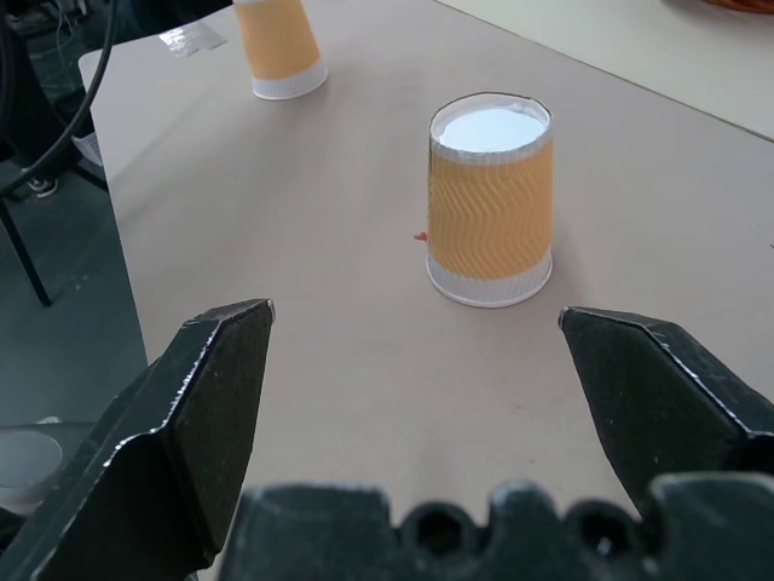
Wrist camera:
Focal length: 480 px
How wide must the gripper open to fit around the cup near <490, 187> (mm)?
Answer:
56 millimetres
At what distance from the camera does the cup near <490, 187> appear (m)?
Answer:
0.200 metres
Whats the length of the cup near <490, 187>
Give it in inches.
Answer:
4.0 inches
